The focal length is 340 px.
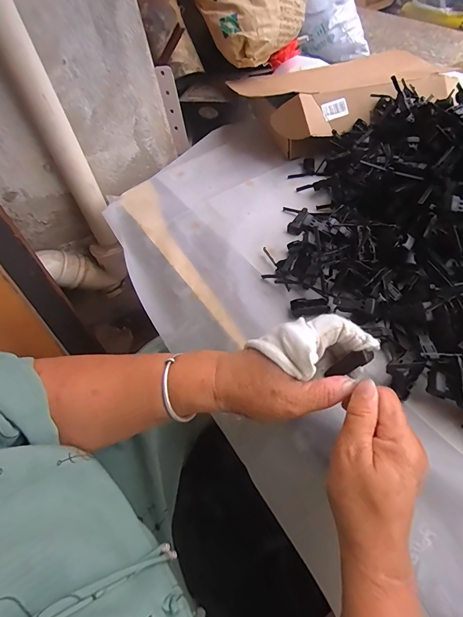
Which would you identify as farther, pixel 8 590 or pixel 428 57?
pixel 428 57

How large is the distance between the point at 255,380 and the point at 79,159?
20.30 inches

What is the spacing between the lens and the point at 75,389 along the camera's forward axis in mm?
316

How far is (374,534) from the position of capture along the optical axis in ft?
0.792

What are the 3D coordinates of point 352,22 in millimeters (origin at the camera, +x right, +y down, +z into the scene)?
(364, -867, 844)

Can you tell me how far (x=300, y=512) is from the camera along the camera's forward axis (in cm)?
33.8

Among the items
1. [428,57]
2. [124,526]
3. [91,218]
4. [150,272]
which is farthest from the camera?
[428,57]

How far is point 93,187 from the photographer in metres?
0.636

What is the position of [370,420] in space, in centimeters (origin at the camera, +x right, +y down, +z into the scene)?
(10.5, 7.9, 26.6)

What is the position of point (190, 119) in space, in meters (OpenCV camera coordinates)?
(-0.097, -0.448, 0.726)

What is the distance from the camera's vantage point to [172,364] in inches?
12.63

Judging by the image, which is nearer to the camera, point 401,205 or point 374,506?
point 374,506

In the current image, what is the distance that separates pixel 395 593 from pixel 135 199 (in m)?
0.591

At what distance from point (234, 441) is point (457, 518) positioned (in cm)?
19.2

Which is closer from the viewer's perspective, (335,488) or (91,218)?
(335,488)

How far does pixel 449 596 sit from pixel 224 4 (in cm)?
89.0

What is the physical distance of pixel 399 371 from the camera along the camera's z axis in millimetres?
343

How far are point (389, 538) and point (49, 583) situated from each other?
0.660ft

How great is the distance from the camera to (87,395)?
1.033ft

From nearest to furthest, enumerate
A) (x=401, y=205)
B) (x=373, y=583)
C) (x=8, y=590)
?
(x=8, y=590) → (x=373, y=583) → (x=401, y=205)

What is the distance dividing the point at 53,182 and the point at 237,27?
18.97 inches

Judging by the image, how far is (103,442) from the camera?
1.093 ft

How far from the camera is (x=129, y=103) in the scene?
58.6 centimetres
